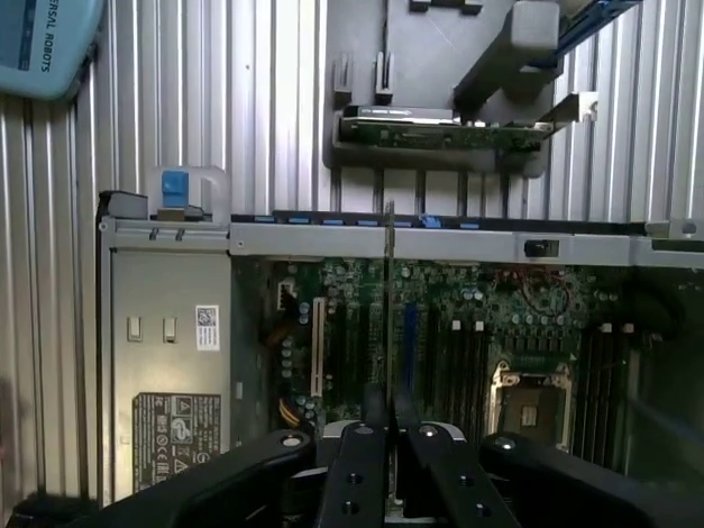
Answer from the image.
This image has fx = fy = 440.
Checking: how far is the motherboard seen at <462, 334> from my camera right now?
Approximately 0.400m.
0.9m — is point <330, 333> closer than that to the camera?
yes
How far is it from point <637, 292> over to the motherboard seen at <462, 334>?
I'd say 0.163m.
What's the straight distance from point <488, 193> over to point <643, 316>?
They're about 0.175m apart.
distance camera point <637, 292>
Point <637, 292> sits about 0.398m away.
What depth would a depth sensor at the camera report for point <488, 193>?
Depth: 0.416m.
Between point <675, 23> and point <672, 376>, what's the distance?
I'd say 0.325m.
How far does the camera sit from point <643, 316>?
Maybe 0.391m.
